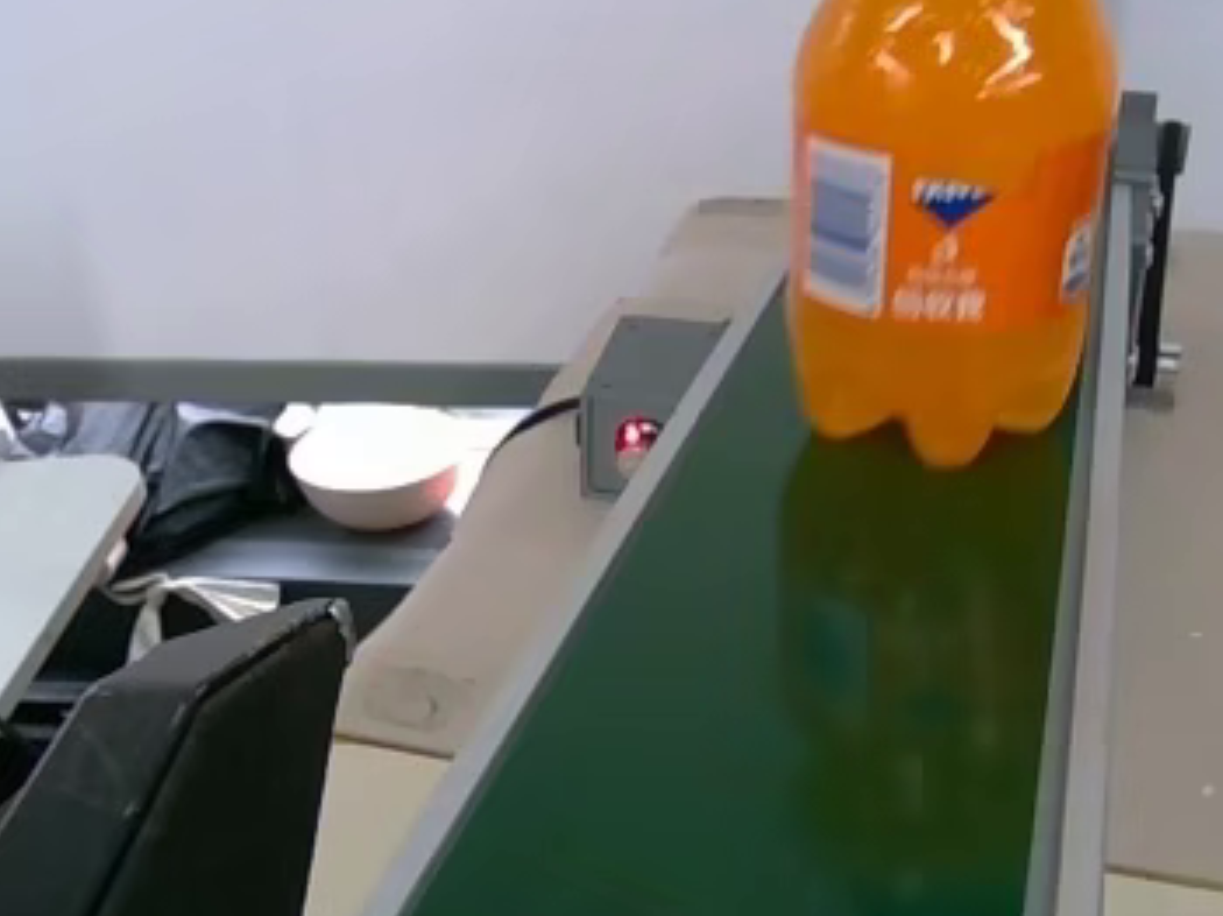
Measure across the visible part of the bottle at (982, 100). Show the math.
Actual size ≈ 5.8 cm
Opposite edges: (794, 88), (1111, 109)
Size in pixels = √((1111 - 794)² + (109 - 88)²) = 318 px
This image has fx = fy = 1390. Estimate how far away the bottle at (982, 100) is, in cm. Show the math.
Depth = focal length · actual size / size in pixels = 1390 · 5.8 / 318 = 25.4 cm
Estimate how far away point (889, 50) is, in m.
0.244
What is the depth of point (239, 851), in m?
0.080
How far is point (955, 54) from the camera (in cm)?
24.1
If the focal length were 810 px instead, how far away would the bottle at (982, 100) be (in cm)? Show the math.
Depth = focal length · actual size / size in pixels = 810 · 5.8 / 318 = 14.8 cm
